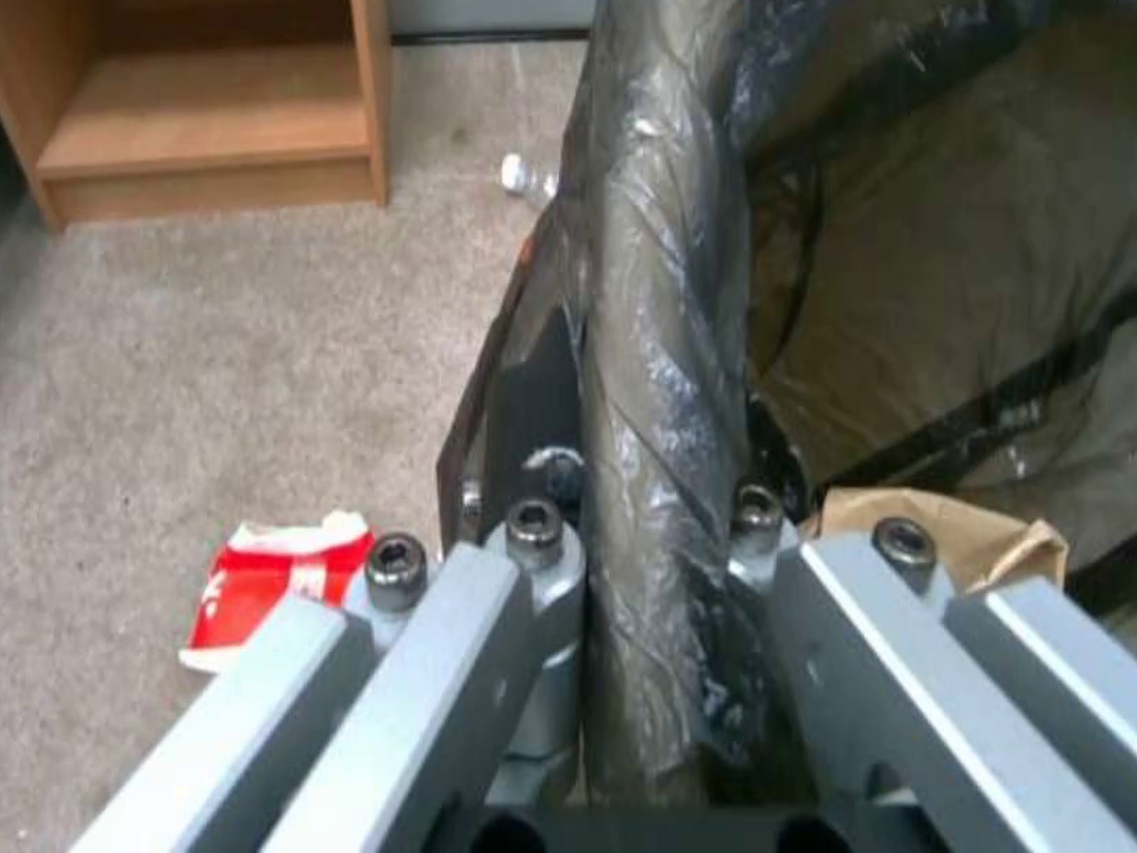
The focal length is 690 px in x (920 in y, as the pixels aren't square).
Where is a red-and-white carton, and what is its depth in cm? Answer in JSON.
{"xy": [278, 566], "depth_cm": 50.4}
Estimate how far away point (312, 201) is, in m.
0.794
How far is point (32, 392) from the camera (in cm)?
63.7
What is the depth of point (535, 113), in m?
0.909
